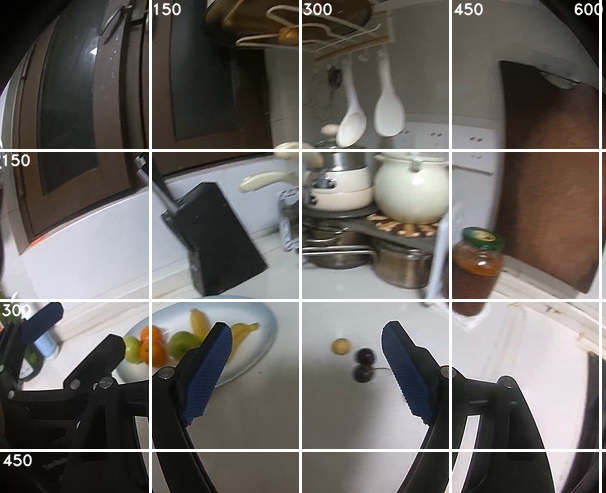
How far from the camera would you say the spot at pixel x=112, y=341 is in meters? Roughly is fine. 0.09
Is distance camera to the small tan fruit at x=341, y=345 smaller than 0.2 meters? No
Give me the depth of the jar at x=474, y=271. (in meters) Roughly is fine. 0.31
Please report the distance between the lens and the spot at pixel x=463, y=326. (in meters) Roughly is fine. 0.33
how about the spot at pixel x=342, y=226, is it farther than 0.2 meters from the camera Yes
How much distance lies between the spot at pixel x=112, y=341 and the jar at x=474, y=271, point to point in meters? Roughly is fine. 0.44
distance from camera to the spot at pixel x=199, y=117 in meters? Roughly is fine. 0.47
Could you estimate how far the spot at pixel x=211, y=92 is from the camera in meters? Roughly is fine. 0.46
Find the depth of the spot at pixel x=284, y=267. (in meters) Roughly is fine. 0.56
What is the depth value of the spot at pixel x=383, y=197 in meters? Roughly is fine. 0.41
